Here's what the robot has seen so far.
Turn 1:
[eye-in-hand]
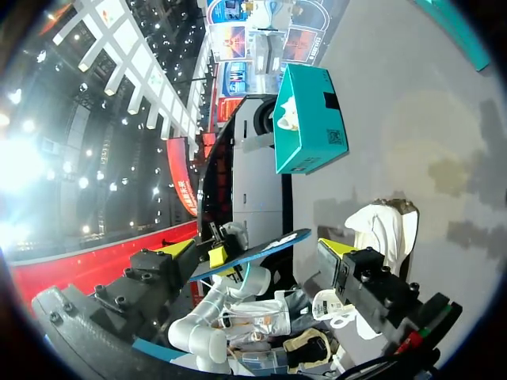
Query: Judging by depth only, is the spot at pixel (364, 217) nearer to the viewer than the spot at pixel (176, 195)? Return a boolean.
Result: True
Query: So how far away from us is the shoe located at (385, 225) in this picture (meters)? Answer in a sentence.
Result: From where the picture was taken, the shoe located at (385, 225) is about 0.19 m away.
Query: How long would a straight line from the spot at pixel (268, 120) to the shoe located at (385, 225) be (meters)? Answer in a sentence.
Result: The distance of the spot at pixel (268, 120) from the shoe located at (385, 225) is about 2.93 m.
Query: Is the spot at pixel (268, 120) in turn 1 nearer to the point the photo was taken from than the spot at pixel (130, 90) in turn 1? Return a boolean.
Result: True
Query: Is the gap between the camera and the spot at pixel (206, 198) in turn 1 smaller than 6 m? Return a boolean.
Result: True
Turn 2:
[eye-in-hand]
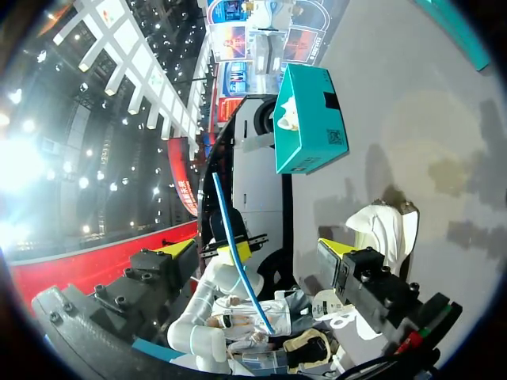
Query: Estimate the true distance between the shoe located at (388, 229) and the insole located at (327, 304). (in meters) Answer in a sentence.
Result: The shoe located at (388, 229) and the insole located at (327, 304) sit about 0.16 m from each other.
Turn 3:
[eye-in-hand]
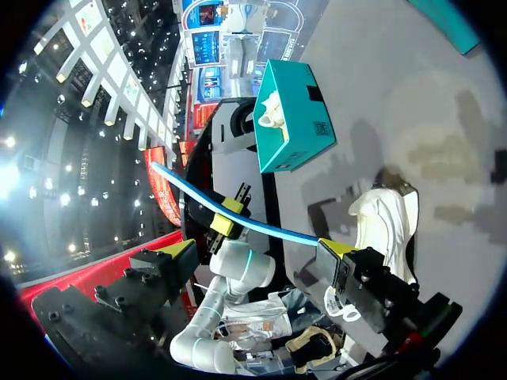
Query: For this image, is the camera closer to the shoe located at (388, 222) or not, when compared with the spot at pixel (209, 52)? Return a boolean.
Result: True
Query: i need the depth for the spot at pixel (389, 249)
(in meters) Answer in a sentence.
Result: The distance from the camera to the spot at pixel (389, 249) is 0.17 m.
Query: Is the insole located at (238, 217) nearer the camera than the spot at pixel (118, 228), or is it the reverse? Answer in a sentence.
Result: Looking at the insole located at (238, 217) and the spot at pixel (118, 228), what sits nearer the lens is the insole located at (238, 217).
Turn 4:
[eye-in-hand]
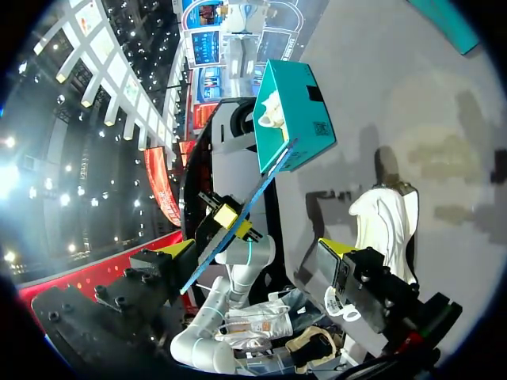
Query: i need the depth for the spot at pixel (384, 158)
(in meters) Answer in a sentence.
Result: The camera depth at the spot at pixel (384, 158) is 0.25 m.
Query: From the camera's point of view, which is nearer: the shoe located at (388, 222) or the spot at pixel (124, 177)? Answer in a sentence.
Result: In the depth comparison of the shoe located at (388, 222) and the spot at pixel (124, 177), the closer one is the shoe located at (388, 222).
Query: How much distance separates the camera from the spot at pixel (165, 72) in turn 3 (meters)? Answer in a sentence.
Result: Measured from the camera, the spot at pixel (165, 72) in turn 3 is 5.43 m away.
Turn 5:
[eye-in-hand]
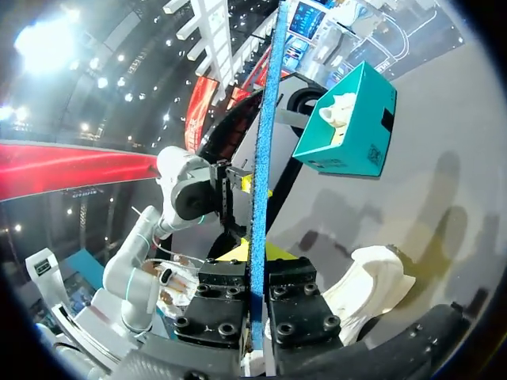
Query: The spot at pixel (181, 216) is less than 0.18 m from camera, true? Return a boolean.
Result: False
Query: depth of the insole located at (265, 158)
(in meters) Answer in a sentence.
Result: The distance from the camera to the insole located at (265, 158) is 0.07 m.
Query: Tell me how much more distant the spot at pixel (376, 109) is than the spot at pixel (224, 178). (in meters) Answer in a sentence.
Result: The additional distance from the camera to the spot at pixel (376, 109), beyond the spot at pixel (224, 178), is 0.04 m.
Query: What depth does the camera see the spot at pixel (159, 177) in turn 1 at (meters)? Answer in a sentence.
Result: From the lens, the spot at pixel (159, 177) in turn 1 is about 5.58 m away.
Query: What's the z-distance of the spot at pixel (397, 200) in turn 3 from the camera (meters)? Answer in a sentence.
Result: The z-distance from the camera to the spot at pixel (397, 200) in turn 3 is 0.18 m.
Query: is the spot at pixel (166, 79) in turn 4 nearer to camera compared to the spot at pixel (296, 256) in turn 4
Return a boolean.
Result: False
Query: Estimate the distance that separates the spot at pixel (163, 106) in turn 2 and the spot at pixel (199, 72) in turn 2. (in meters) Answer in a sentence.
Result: The Euclidean distance from the spot at pixel (163, 106) in turn 2 to the spot at pixel (199, 72) in turn 2 measures 2.38 m.
